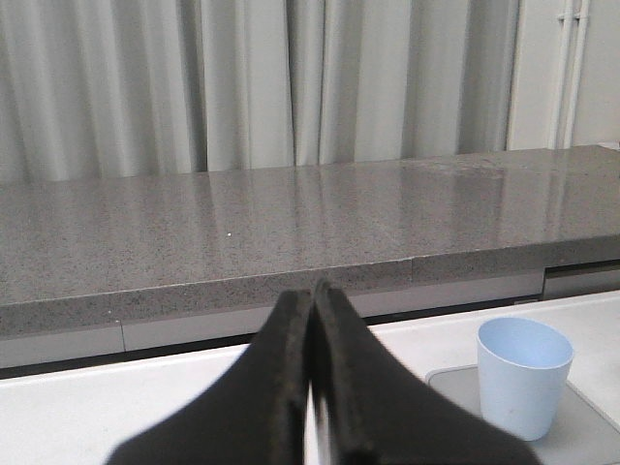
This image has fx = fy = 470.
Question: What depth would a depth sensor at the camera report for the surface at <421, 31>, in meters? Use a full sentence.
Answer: The surface at <421, 31> lies at roughly 1.20 m from the camera.

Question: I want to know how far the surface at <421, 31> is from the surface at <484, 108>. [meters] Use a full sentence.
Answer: The distance of the surface at <421, 31> from the surface at <484, 108> is about 0.27 m.

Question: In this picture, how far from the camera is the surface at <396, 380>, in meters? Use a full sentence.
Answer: The distance between the camera and the surface at <396, 380> comes out to 0.08 m.

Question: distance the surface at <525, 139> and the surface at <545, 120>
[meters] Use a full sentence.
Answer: The vector from the surface at <525, 139> to the surface at <545, 120> has a length of 0.07 m.

